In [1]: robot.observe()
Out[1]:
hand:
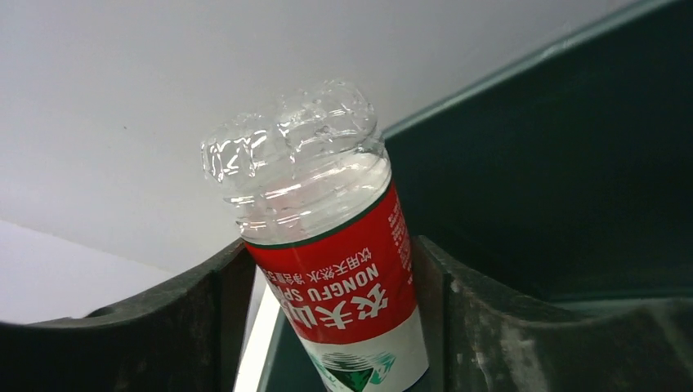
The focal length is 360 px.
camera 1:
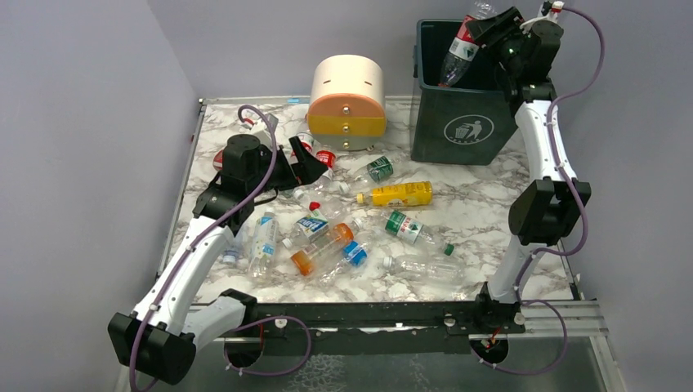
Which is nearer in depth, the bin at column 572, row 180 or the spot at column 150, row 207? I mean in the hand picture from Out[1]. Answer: The bin at column 572, row 180
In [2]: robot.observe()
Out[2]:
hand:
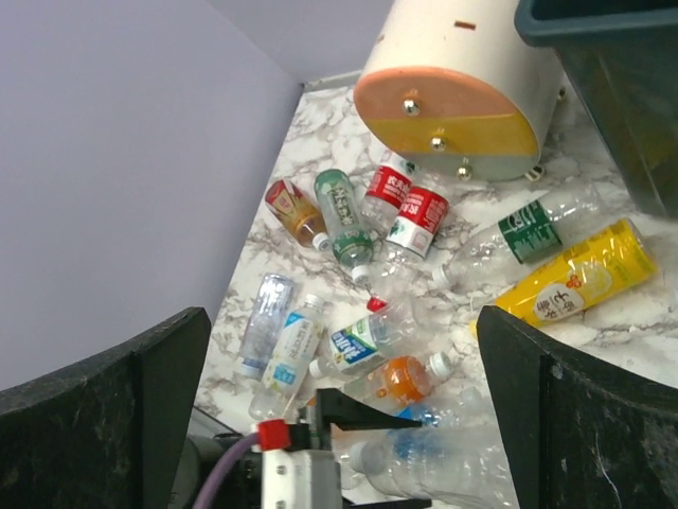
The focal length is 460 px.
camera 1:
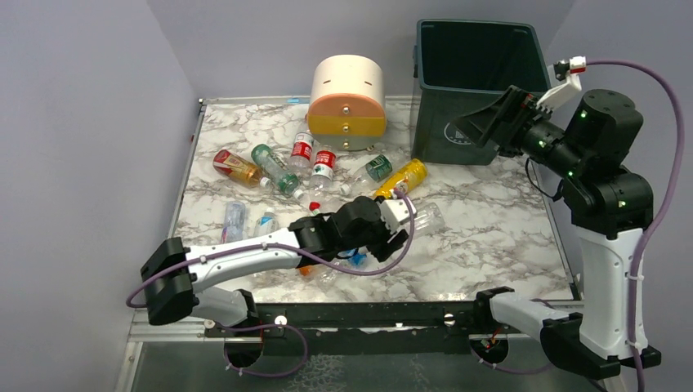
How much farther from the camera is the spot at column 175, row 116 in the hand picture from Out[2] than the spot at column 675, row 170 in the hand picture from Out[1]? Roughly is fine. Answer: 673mm
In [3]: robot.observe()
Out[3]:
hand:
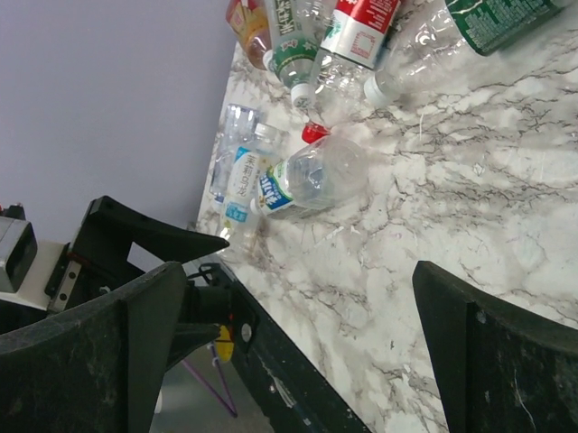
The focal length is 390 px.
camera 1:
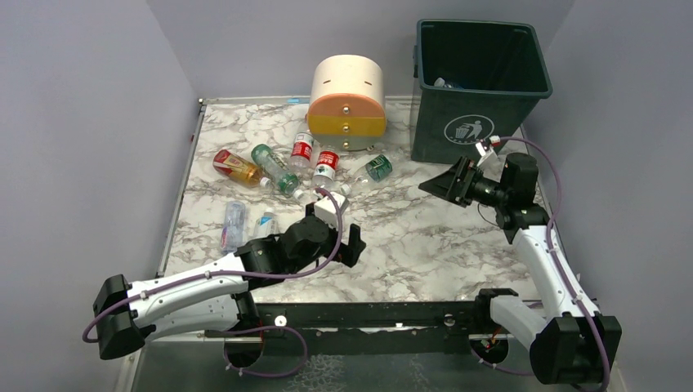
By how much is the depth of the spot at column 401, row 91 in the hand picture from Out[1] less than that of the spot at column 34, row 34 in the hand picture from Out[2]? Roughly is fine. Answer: 414mm
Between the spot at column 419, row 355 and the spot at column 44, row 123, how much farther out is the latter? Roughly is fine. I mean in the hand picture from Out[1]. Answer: About 267mm
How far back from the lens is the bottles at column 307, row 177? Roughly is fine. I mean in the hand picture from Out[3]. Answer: About 414mm
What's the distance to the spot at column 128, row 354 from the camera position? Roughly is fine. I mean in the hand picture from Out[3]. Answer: About 106mm
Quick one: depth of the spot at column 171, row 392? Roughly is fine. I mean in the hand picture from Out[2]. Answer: About 120mm
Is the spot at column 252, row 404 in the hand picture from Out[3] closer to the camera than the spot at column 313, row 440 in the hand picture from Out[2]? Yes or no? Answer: No
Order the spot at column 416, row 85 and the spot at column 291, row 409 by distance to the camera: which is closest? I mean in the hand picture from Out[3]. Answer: The spot at column 416, row 85
